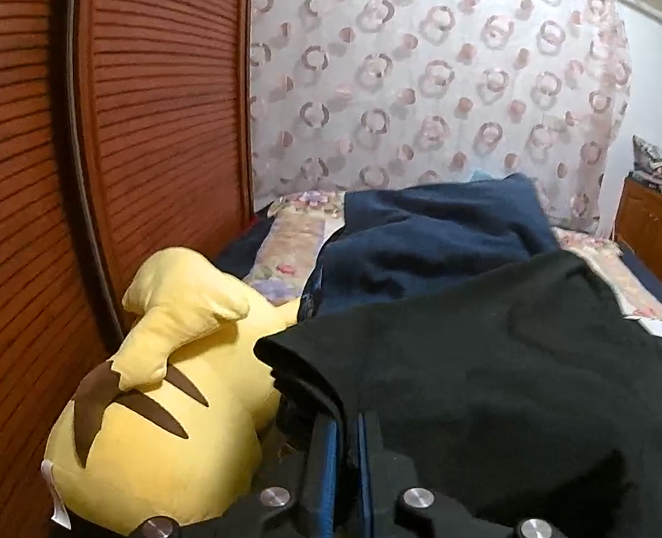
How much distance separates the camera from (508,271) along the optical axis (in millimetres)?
197

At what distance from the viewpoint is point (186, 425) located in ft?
1.031

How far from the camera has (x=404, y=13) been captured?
5.255 feet

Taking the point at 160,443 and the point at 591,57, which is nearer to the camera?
the point at 160,443

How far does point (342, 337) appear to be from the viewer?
0.154 metres

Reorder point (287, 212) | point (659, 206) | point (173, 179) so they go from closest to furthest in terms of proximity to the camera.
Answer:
1. point (173, 179)
2. point (287, 212)
3. point (659, 206)

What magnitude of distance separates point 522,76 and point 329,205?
134.3 cm

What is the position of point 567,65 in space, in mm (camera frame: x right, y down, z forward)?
(1228, -1169, 1555)

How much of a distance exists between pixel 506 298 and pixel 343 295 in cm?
8.9

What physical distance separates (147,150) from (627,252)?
1.676 m

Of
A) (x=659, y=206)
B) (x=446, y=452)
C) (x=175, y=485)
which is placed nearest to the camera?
(x=446, y=452)

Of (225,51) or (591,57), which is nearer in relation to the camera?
(225,51)

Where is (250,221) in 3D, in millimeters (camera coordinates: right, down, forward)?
(-261, -159, 1220)

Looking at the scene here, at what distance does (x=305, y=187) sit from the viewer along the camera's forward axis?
2.083m

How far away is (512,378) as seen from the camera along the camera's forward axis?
0.448 ft

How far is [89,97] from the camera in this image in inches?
16.71

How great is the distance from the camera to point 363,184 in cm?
204.0

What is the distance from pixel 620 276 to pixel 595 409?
1.251 m

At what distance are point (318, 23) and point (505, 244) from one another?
192.5 cm

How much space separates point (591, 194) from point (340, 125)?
1.473 metres

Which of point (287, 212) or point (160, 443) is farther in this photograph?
point (287, 212)

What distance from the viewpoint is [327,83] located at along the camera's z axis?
5.965 ft

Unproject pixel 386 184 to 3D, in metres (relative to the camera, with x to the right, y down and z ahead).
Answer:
(0.293, -0.463, 2.022)
